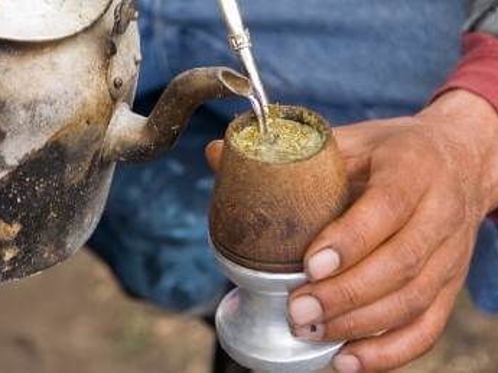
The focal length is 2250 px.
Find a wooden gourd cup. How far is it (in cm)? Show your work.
Pixel: (276, 198)
Edge pixels: (234, 262), (325, 122)
Size in the image = √((325 − 234)² + (262 − 122)²) = 167 px
Actual size ≈ 9.0 cm
Distance = focal length × actual size / size in the image = 2250 × 9.0 / 167 = 121.3 cm
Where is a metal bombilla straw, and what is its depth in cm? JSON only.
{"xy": [243, 52], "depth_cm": 122.4}
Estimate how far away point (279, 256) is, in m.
1.217
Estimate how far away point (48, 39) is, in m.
1.202
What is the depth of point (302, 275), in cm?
122.5
